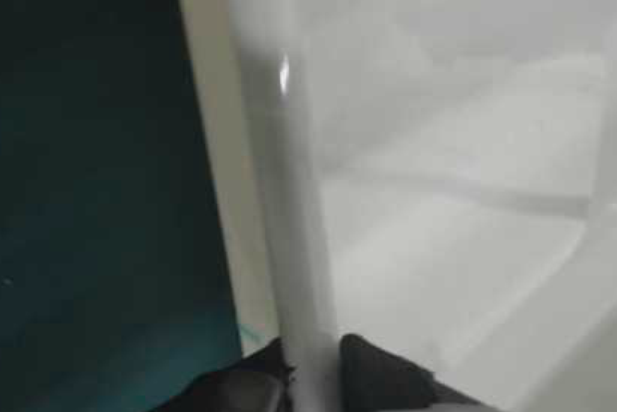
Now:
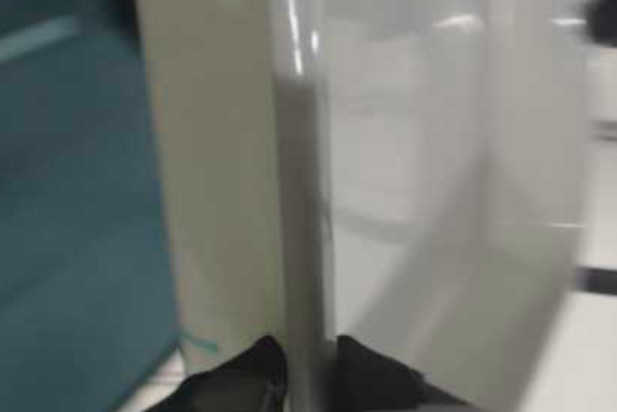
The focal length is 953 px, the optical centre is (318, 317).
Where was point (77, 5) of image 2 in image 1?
out of view
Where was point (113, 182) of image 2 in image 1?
out of view
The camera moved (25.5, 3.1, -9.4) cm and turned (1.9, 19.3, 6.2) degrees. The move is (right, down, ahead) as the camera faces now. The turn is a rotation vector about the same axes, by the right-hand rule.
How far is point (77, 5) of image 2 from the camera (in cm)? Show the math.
Same point in image 1: out of view, so can't triangulate
Depth: about 66.6 cm
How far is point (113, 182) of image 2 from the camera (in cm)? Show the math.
Same point in image 1: out of view, so can't triangulate
Depth: about 72.9 cm
